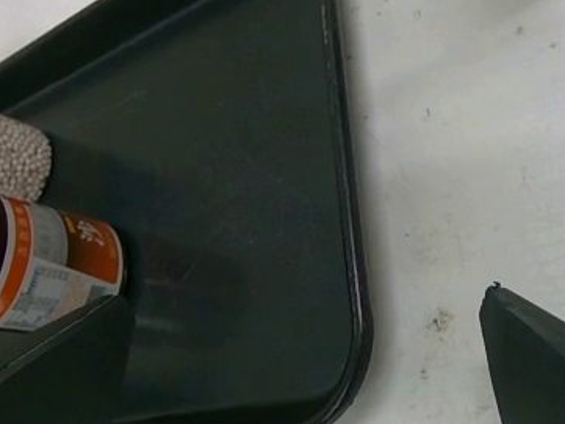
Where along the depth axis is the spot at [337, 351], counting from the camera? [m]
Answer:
0.229 m
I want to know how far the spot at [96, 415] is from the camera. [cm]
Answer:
12.8 cm
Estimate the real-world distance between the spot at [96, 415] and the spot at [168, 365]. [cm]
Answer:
15.5 cm
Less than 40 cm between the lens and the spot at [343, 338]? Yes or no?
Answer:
Yes
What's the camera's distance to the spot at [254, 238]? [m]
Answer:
0.268 m
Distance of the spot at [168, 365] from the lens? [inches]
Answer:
11.0 in
